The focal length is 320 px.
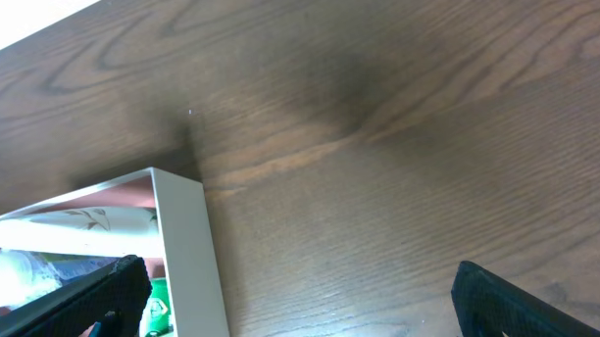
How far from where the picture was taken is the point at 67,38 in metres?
0.462

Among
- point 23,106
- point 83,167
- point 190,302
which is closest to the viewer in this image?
point 190,302

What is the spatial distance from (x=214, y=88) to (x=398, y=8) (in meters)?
0.237

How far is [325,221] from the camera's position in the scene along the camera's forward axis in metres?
0.331

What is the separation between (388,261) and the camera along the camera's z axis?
0.312 meters

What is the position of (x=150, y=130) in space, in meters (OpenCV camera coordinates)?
(-0.189, -0.048, 0.398)

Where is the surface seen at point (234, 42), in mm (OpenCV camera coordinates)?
(-83, -159, 401)

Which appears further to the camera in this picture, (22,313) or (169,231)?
(169,231)

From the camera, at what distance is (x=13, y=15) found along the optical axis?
0.453 m

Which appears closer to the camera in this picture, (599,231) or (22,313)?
(22,313)

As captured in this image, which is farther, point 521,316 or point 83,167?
point 83,167

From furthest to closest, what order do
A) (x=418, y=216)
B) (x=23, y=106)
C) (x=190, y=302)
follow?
(x=23, y=106)
(x=418, y=216)
(x=190, y=302)

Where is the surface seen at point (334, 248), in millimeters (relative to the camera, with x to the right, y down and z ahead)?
(35, 81, 324)

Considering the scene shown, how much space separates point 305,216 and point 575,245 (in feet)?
0.809

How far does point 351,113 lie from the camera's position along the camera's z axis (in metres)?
0.351

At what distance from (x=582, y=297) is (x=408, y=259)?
0.145m

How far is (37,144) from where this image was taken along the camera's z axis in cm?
43.0

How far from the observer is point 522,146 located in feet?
1.014

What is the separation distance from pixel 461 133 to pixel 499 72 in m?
0.077

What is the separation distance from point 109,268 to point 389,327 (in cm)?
28.3

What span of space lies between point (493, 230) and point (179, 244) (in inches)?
11.45

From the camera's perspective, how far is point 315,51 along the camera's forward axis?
14.78 inches

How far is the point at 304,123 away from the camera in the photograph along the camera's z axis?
0.359 meters
